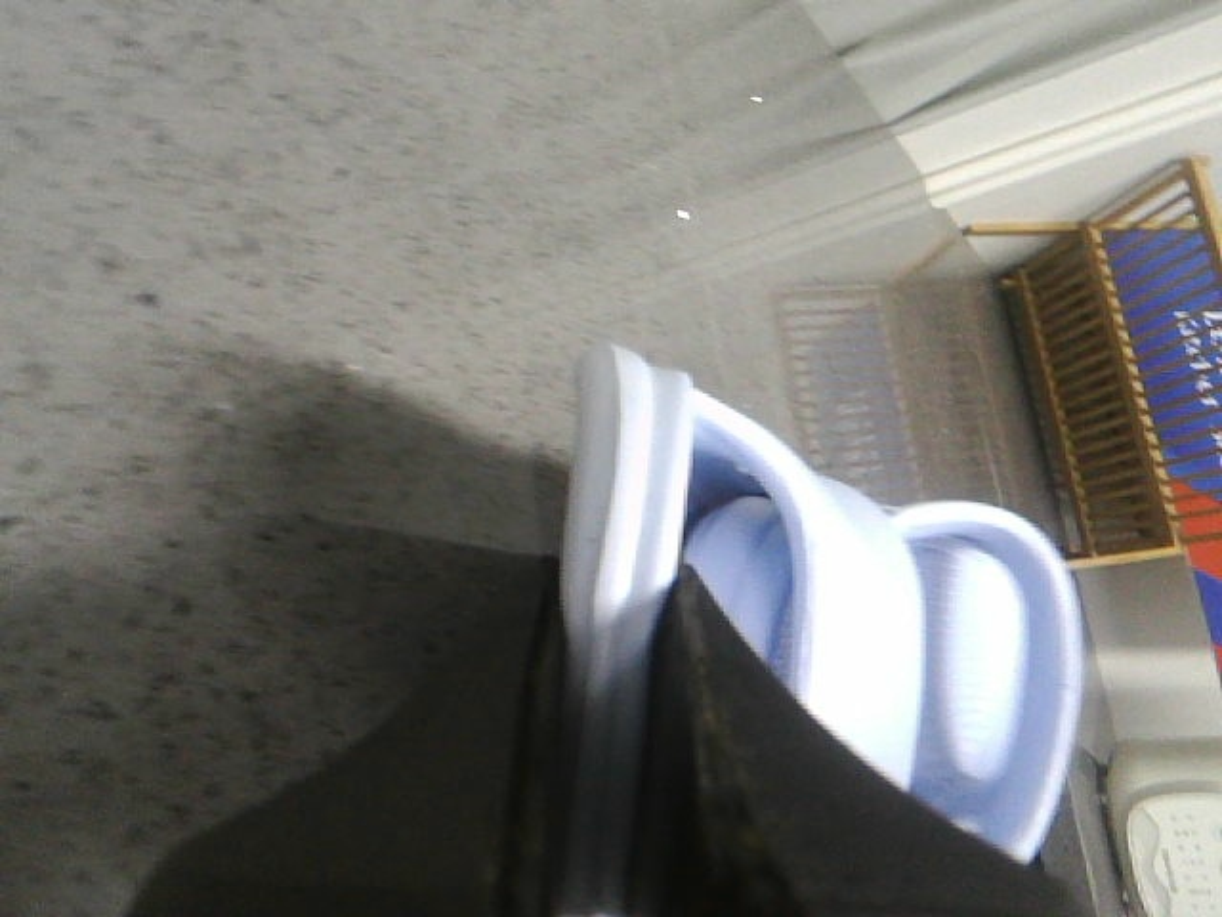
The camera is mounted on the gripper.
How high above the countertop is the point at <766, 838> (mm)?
116 mm

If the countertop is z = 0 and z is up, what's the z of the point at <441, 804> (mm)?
97 mm

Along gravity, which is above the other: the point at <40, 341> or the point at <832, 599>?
the point at <832, 599>

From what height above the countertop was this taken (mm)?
144 mm

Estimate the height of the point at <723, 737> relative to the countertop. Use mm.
108 mm

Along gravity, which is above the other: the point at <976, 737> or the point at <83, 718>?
the point at <976, 737>

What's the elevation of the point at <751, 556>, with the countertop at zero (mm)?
73 mm

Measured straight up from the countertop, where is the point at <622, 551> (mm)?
87 mm

